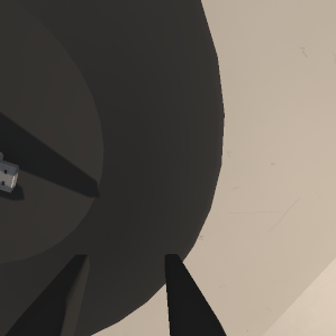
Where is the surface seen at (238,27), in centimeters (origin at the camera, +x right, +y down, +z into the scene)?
(2.9, -6.0, 11.3)

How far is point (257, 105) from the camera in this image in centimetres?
12.7

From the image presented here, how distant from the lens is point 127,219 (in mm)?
130

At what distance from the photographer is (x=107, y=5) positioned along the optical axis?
0.308ft

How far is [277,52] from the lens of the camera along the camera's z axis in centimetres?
11.9

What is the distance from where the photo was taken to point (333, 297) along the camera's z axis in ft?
4.790

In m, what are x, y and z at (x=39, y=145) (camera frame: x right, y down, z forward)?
(-0.062, -0.011, 0.118)

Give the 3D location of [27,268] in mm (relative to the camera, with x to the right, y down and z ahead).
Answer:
(-81, 58, 140)

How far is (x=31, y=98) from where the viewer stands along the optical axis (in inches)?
4.32

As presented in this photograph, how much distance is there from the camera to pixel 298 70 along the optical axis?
0.123 metres

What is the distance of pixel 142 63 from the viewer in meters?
0.102

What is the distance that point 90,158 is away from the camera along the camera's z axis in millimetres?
123
